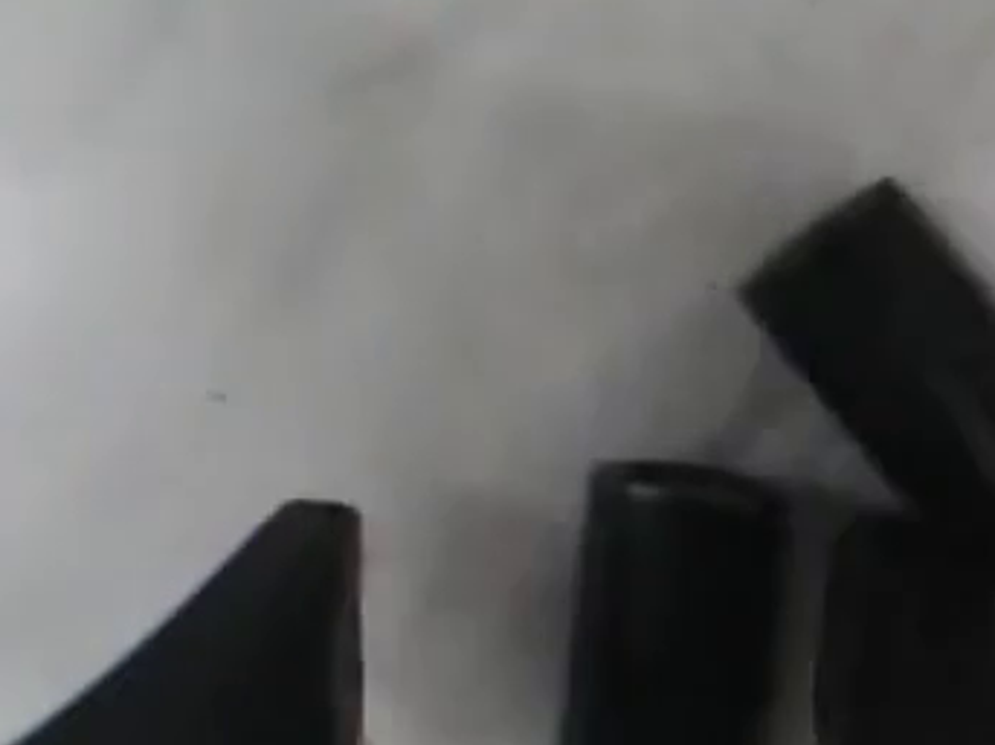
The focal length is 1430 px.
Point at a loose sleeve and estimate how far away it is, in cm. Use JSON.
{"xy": [659, 711], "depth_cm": 11.6}
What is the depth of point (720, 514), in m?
0.119
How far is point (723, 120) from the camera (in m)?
0.134
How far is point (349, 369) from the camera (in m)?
0.135
